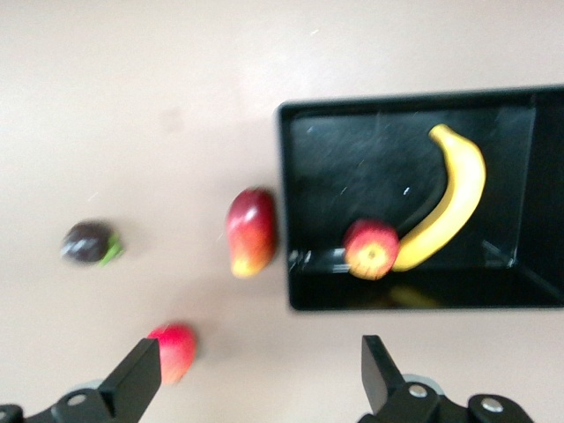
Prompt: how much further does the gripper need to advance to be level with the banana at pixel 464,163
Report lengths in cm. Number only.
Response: 26.2

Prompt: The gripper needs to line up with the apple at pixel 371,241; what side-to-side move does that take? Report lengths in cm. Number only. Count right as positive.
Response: 11.5

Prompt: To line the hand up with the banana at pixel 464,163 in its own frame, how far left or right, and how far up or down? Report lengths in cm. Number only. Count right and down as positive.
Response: [23.1, -10.3]

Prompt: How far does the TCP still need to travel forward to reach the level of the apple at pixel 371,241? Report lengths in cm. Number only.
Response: 25.3

